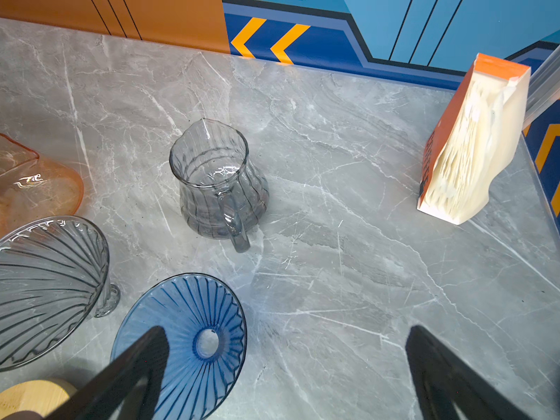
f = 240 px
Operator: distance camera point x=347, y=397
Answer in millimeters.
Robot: 226 mm.
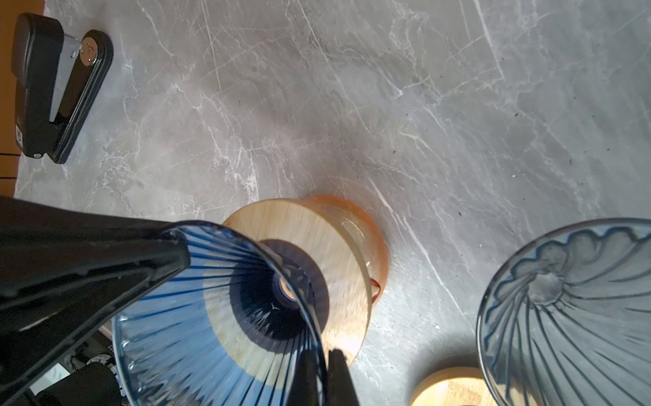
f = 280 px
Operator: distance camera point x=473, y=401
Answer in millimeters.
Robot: 191 mm.
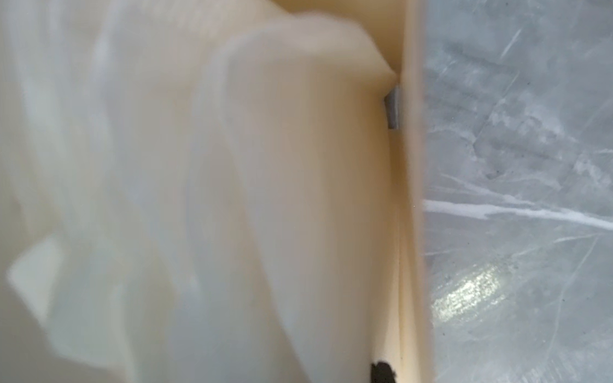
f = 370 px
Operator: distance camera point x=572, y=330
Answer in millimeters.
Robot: 141 mm.
